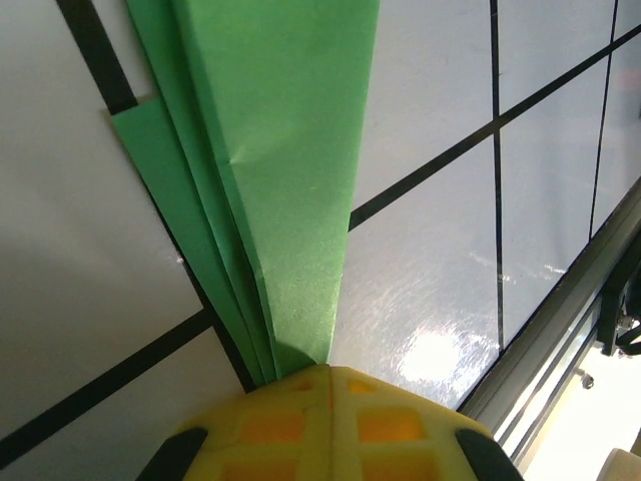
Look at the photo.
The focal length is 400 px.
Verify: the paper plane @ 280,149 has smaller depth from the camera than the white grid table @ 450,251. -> yes
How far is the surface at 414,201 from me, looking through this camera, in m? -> Estimated at 0.103 m.
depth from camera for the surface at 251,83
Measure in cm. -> Maybe 6.2 cm.
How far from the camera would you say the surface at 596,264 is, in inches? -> Roughly 9.5 in.
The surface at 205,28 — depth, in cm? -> Maybe 5.5 cm.
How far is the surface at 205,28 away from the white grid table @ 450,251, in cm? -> About 9.2 cm, straight-line.
